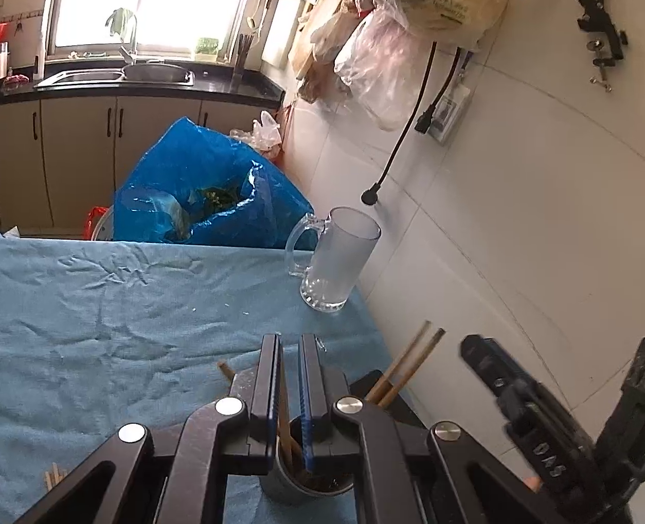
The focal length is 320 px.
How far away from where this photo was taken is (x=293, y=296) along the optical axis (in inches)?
19.93

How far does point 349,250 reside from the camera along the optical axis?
1.434ft

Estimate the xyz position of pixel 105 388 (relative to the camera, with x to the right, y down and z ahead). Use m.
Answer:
(-0.242, 0.146, 0.276)

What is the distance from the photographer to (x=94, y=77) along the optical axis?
968 mm

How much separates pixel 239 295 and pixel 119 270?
0.192m

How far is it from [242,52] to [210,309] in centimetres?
156.4

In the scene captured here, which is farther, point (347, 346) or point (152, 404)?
point (347, 346)

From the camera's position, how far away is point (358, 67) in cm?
52.7

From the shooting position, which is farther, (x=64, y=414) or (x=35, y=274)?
(x=35, y=274)

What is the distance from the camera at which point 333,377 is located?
0.314 ft

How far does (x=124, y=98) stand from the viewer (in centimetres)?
96.6

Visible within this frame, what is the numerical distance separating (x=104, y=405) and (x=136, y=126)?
1214mm

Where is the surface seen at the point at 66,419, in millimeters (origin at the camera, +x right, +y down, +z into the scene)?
(-270, 174, 225)

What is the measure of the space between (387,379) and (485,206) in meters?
0.339

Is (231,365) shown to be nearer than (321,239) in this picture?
Yes

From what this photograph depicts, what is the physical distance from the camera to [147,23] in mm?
1183

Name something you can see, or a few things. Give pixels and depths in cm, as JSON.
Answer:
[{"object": "utensil holder", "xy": [288, 489], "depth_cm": 21.9}]

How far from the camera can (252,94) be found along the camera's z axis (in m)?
1.225
